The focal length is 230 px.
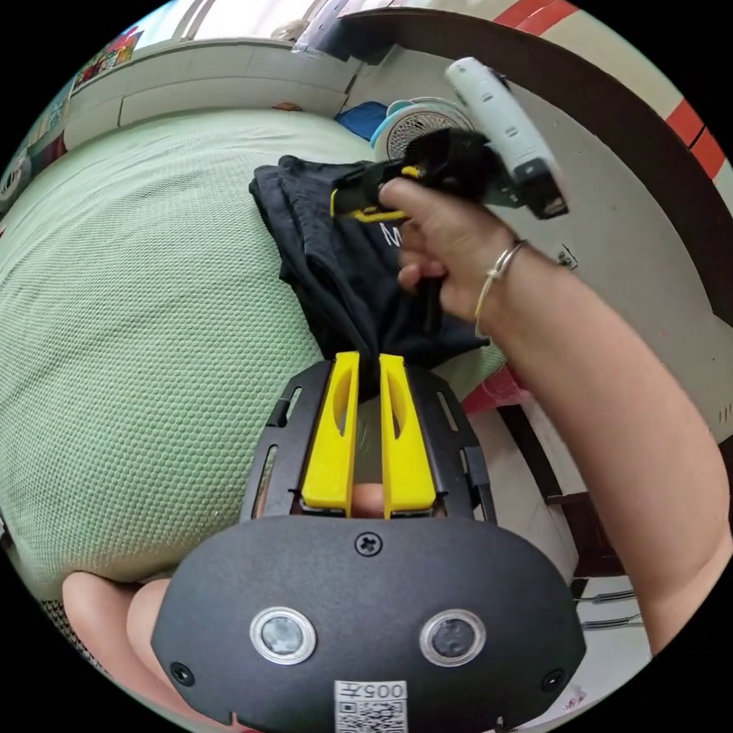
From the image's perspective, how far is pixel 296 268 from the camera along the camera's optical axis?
213mm

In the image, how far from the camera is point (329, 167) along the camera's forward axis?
29.9cm

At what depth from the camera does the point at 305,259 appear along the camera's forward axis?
21.5 centimetres

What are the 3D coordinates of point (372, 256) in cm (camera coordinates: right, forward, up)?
(0.6, 25.2, 12.7)

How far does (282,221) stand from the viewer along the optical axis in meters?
0.226

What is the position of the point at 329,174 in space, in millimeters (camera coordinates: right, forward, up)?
(-63, 292, 306)

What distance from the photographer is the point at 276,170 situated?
254 mm

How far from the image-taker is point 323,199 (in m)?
0.256

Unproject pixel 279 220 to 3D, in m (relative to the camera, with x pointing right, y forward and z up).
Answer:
(-0.101, 0.226, 0.168)

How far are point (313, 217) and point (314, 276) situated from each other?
92mm

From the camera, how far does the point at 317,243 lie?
8.79 inches

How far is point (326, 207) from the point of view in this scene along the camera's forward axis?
0.249 m

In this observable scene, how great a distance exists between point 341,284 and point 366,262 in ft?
0.193

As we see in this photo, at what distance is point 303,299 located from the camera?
0.756ft
